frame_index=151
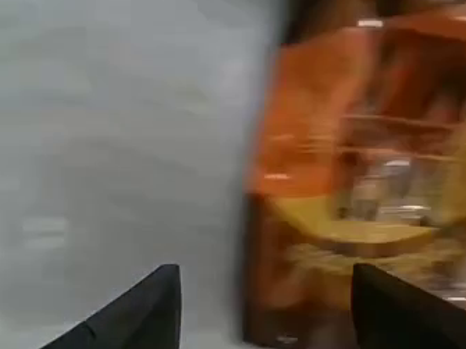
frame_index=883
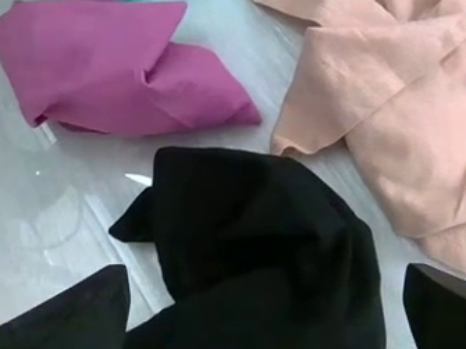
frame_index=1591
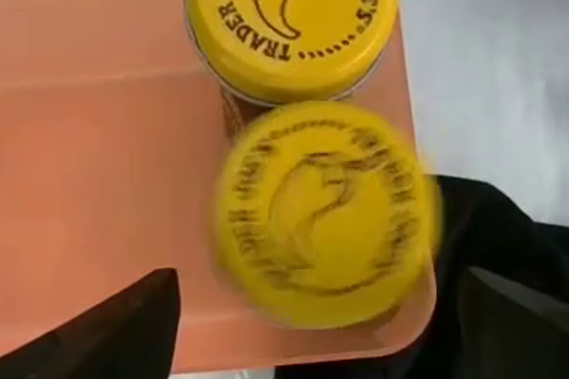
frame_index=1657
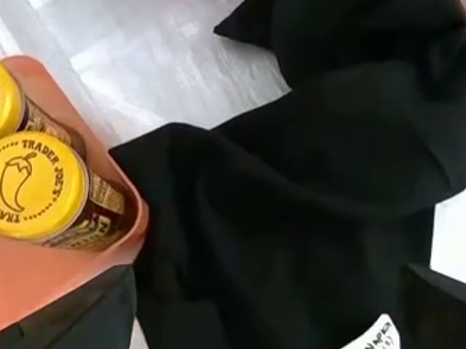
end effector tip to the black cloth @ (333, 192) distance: 16.0cm
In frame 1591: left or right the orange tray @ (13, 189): left
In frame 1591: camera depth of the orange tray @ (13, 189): 21.4cm
